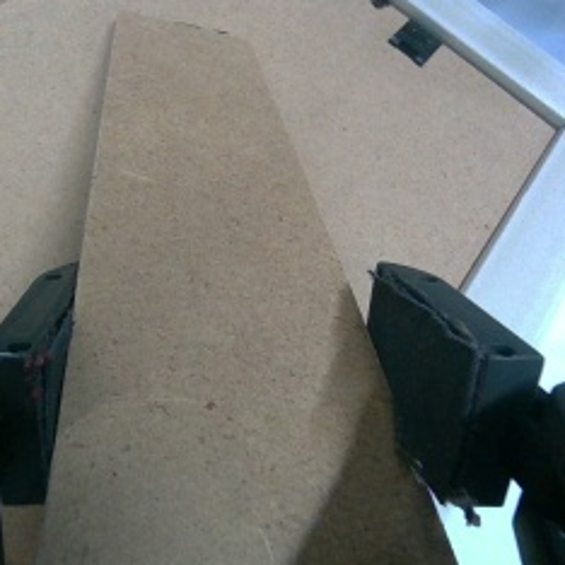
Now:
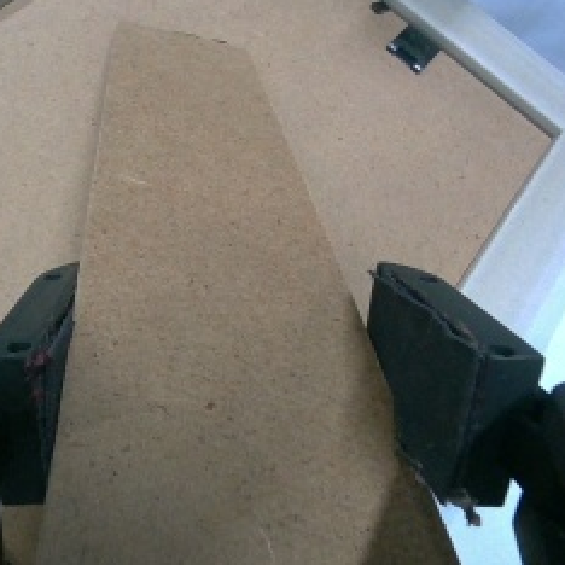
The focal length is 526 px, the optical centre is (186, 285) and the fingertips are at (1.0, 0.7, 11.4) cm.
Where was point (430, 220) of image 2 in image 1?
[439, 210]
